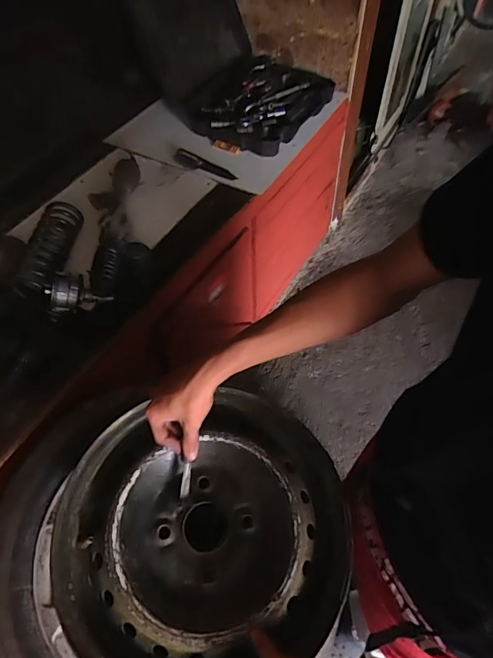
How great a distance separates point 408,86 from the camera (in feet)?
6.939

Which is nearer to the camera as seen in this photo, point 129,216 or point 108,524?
point 108,524

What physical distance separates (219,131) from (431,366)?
1132mm

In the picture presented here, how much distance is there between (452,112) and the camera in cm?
217.6

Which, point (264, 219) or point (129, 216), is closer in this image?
point (129, 216)

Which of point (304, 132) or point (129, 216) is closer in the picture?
point (129, 216)

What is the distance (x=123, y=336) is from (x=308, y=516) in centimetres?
57.8

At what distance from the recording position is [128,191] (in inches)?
41.97

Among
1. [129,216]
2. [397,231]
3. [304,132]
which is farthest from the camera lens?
[397,231]

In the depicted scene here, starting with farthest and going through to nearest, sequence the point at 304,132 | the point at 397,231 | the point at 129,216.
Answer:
the point at 397,231 > the point at 304,132 > the point at 129,216

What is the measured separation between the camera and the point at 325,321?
0.463 m

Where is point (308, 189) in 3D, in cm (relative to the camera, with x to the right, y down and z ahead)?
(22.0, -49.2, 146.0)

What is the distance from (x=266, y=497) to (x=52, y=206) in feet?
2.629

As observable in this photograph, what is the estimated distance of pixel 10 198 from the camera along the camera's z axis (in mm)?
1204

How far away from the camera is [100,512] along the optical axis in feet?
1.854

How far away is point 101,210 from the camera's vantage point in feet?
3.346

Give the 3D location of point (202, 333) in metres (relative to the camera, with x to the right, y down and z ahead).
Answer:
(-0.131, 0.015, 1.239)

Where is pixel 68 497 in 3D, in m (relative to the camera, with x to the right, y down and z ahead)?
(-0.233, 0.220, 0.541)

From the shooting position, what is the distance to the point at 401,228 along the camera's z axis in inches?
75.56

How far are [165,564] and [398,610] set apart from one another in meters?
0.328

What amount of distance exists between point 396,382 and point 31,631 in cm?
132.6

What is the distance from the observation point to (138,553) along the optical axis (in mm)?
531

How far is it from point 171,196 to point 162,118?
355 mm
